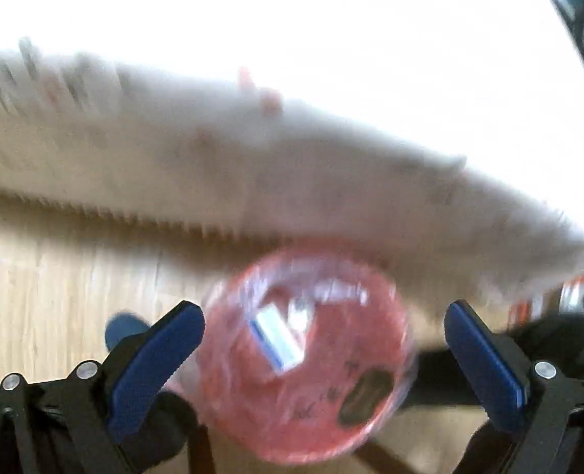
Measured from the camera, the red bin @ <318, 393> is 52 cm away.
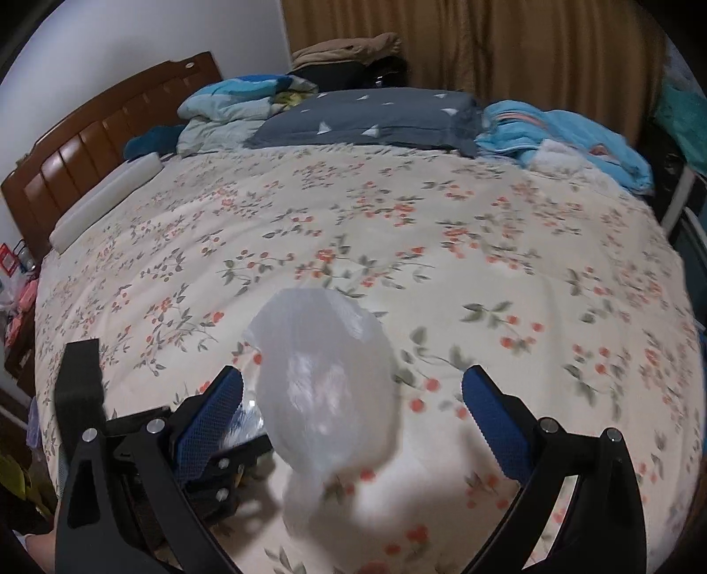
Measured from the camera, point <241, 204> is 46 cm away.
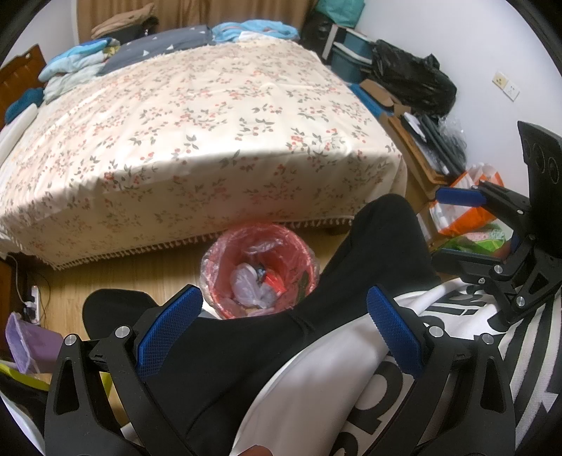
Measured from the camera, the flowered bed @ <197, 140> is 40 cm away.
